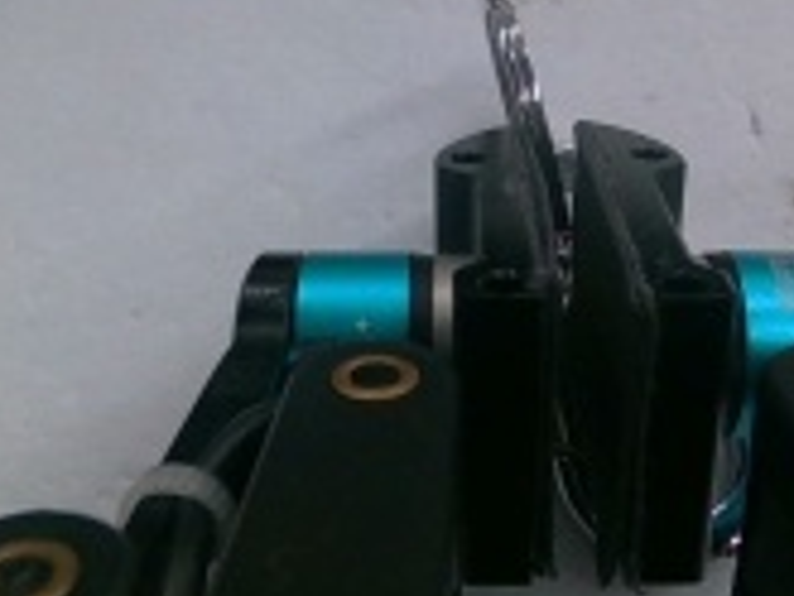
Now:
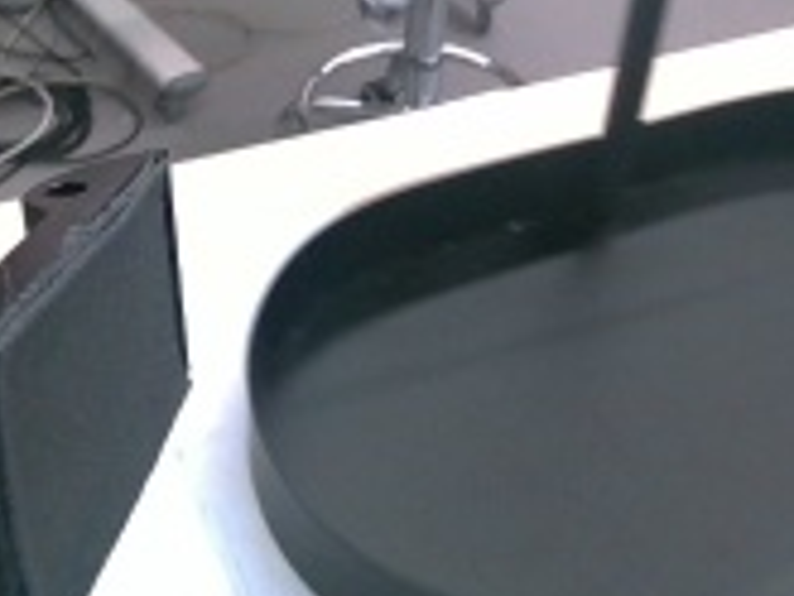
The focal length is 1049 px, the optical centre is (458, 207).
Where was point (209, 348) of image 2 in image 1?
out of view
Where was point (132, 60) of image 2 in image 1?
out of view
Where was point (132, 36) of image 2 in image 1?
out of view
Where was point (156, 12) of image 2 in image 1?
out of view
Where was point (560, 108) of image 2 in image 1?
out of view
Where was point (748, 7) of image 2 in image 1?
out of view
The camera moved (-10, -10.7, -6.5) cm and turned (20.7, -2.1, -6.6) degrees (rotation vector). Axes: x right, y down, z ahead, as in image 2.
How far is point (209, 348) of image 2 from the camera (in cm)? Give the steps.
Match in image 1: out of view, so can't triangulate
Depth by eye ≈ 30.6 cm
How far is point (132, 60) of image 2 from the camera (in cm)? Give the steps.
Match in image 1: out of view, so can't triangulate
Depth by eye ≈ 156.7 cm
